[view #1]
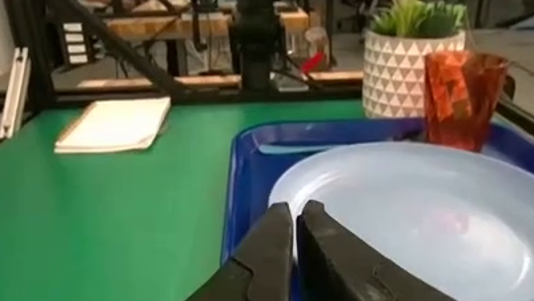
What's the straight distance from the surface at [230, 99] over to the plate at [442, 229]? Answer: 43.3 centimeters.
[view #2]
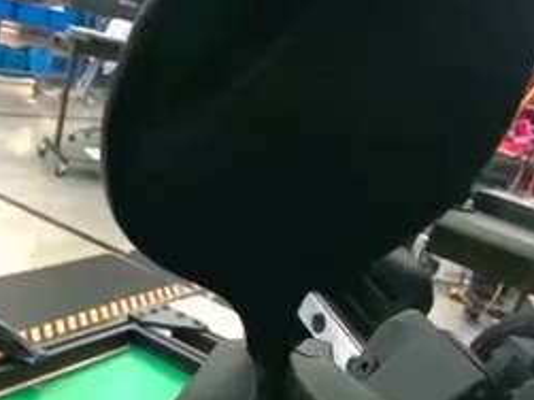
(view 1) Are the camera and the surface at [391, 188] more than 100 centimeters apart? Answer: No.
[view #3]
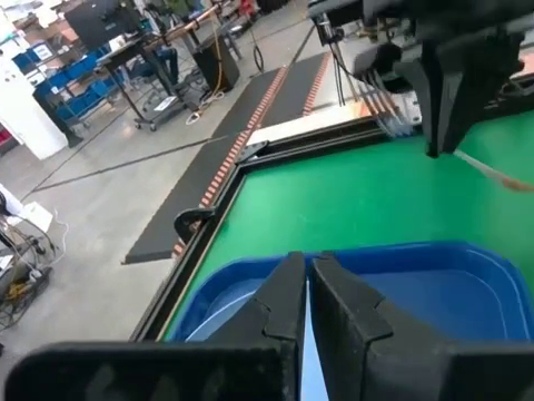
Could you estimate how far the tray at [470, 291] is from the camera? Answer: 32.0 centimeters.
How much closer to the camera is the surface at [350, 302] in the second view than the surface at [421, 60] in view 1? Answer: 33.3 centimeters.
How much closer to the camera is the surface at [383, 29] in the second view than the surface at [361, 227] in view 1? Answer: 29.2 centimeters.
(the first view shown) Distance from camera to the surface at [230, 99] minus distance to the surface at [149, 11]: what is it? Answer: -112.4 centimeters.
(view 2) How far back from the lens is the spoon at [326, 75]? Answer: 8.8 centimeters.
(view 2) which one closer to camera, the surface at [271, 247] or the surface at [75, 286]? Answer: The surface at [271, 247].
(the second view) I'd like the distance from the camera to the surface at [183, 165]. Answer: 8.8 centimeters.
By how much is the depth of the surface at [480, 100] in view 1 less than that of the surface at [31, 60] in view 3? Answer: 446.2 centimeters.
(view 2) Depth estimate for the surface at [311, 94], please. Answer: 8.8 centimeters.
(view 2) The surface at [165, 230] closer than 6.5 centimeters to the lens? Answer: No.
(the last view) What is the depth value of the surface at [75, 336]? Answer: 203.8 centimeters.
